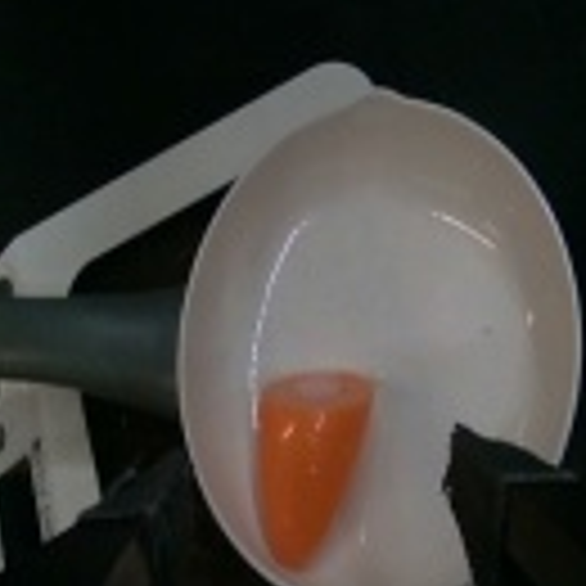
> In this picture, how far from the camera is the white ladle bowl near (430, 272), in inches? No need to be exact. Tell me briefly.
From the viewpoint of this photo, the white ladle bowl near (430, 272) is 8 inches away.
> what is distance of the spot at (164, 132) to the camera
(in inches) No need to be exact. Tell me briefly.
The distance from the camera to the spot at (164, 132) is 12 inches.
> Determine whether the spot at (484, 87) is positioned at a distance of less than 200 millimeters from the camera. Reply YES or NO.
NO
